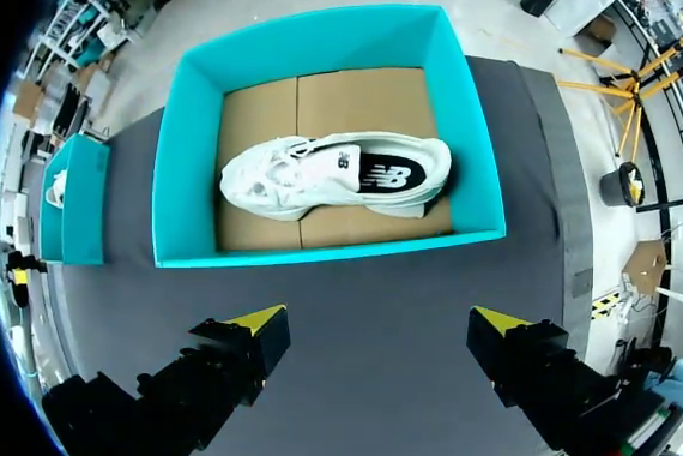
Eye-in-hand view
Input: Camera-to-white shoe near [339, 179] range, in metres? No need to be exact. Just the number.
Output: 0.24
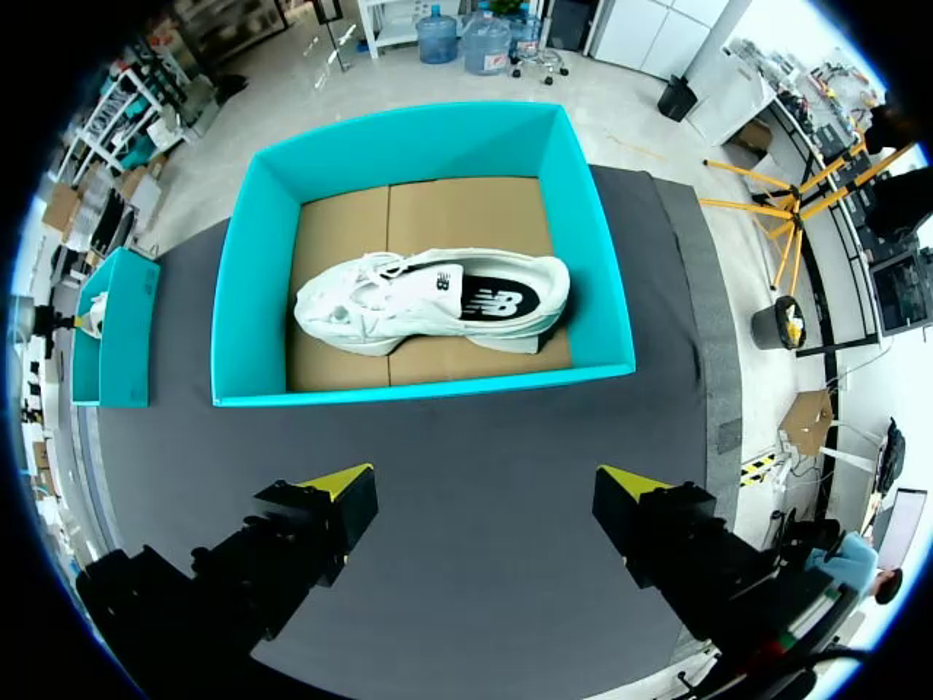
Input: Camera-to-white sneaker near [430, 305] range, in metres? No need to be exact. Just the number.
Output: 0.25
